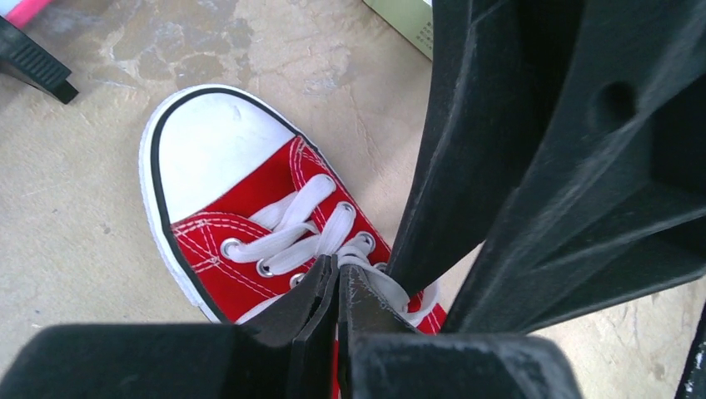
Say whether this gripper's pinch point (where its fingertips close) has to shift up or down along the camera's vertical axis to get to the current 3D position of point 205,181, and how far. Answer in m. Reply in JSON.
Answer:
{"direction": "up", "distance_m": 0.034}

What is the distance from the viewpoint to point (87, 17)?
18.1 cm

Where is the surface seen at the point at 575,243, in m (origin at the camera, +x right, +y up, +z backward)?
(0.055, -0.010, -0.091)

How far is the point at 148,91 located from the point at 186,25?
0.05m

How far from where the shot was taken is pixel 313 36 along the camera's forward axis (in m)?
0.23

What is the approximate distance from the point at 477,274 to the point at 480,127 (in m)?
0.04

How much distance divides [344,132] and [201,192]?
10.1cm

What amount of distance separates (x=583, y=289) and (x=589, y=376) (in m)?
0.20

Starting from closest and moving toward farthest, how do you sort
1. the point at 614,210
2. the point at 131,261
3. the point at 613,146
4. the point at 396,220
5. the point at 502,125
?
1. the point at 613,146
2. the point at 614,210
3. the point at 502,125
4. the point at 131,261
5. the point at 396,220

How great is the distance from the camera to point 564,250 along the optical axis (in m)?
0.09

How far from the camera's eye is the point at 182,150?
145 millimetres

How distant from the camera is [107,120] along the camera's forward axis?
0.576 ft

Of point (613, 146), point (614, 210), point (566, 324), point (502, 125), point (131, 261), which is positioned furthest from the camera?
point (566, 324)

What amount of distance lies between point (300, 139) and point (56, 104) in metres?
0.12

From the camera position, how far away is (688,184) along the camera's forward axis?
8.4 cm

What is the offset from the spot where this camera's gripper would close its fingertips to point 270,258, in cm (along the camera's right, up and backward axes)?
(-2.9, 0.1, -0.4)

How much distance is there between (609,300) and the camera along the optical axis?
3.89 inches

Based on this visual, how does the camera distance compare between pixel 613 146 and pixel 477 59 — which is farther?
pixel 477 59

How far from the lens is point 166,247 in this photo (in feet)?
0.48

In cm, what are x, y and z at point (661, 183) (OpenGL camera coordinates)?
(7.6, 0.5, -8.9)

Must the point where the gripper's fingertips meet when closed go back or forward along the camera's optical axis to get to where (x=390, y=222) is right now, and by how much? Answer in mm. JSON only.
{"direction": "forward", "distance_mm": 72}

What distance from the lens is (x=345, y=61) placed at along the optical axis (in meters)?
0.23

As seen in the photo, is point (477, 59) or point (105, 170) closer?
point (477, 59)

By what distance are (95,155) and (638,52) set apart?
8.14 inches

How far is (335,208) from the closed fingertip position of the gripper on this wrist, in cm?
2.4

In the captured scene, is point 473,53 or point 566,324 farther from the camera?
point 566,324

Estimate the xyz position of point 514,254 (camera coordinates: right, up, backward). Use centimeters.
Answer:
(3.7, -1.2, -8.6)
